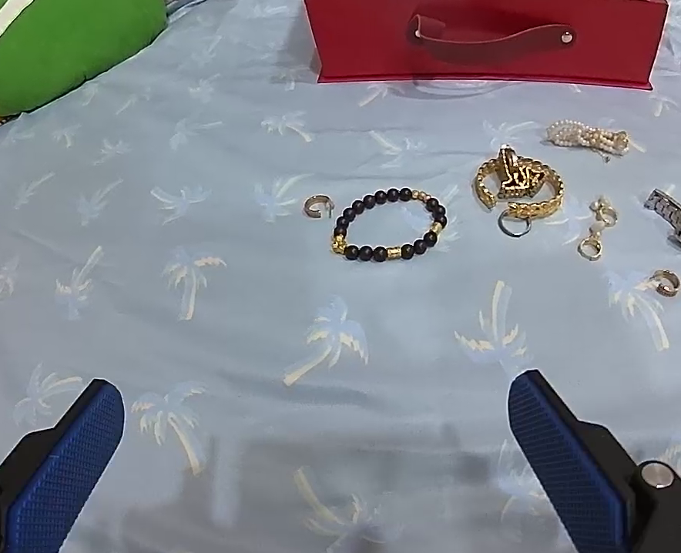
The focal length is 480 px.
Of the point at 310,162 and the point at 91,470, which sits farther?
the point at 310,162

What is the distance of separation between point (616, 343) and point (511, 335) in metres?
0.059

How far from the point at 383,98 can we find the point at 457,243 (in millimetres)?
176

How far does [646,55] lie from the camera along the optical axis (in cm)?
33.1

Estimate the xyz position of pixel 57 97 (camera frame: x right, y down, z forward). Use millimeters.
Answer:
(-371, -231, 511)

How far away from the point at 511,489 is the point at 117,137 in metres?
0.430

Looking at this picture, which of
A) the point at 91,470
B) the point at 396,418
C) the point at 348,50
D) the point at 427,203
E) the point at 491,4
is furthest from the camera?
the point at 348,50

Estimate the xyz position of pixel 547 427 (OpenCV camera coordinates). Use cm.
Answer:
(4.5, 3.3, 9.2)

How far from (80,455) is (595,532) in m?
0.102

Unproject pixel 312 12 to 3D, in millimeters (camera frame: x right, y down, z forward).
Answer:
(-22, -223, 359)

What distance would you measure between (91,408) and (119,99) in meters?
0.475

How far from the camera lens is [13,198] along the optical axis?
0.373 metres

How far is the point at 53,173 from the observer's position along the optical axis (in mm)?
386

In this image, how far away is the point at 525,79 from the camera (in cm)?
38.0

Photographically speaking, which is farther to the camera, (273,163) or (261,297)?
(273,163)

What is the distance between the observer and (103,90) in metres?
0.486

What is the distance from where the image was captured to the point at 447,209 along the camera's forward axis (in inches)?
11.48

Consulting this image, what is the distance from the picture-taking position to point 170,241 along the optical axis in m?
0.306

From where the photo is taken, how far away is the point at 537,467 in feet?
0.319

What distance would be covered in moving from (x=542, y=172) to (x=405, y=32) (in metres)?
0.177

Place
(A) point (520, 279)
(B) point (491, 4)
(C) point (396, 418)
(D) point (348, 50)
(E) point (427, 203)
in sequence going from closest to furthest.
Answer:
(C) point (396, 418) < (A) point (520, 279) < (E) point (427, 203) < (B) point (491, 4) < (D) point (348, 50)

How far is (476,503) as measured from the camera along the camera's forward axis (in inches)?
7.12
